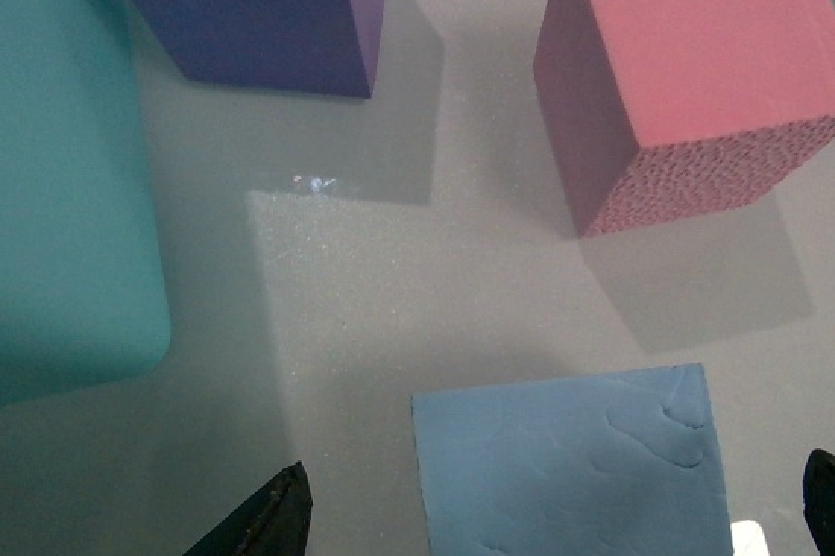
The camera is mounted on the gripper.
Which way should the purple cube located at column 284, row 23 slide to reach the farther side edge of the photo, left or right?
right
Relative to the purple cube located at column 284, row 23, does the gripper go toward or away from it when sliding slightly left in the camera's view?
toward
Trimming the image from the bottom edge upward, which of the light-blue block located at column 574, row 491 or the purple cube located at column 284, row 23 stays visible longer?
the purple cube
If the photo were rotated 90 degrees clockwise, which would be further left: the pink cube located at column 696, row 76 or the light-blue block located at column 574, row 491?
the light-blue block
